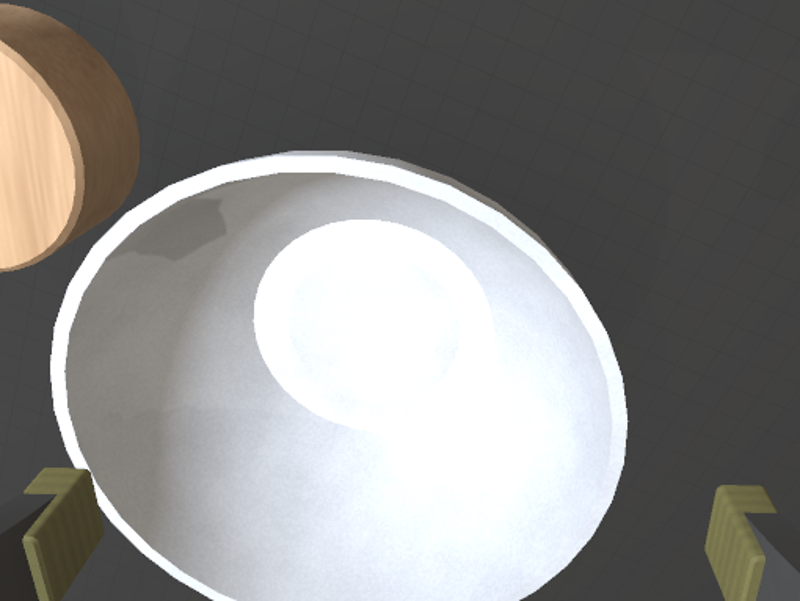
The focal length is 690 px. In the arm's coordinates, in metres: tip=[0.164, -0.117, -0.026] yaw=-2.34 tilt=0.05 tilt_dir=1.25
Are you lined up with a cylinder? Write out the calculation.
Cylinder: pixel (36, 137)
Spot straight below the gripper: (437, 329)
Offset right in the picture ≈ -0.082 m
Offset up in the picture ≈ 0.054 m
Picture right, in the arm's axes = (cos(yaw), sin(yaw)) = (cos(-2.34), sin(-2.34)) = (-0.696, -0.718)
Picture up, in the arm's axes = (-sin(yaw), cos(yaw)) = (0.718, -0.696)
Move = offset right · picture right + offset up · picture up = -0.082 · (-0.696, -0.718) + 0.054 · (0.718, -0.696) = (0.096, 0.021) m
New position = tip + move = (0.164, -0.117) + (0.096, 0.021) = (0.260, -0.096) m
Distance to move = √(0.096² + 0.021²) = 0.098 m
Lined up (within 0.02 m)? 0.098 ≥ 0.02, so no
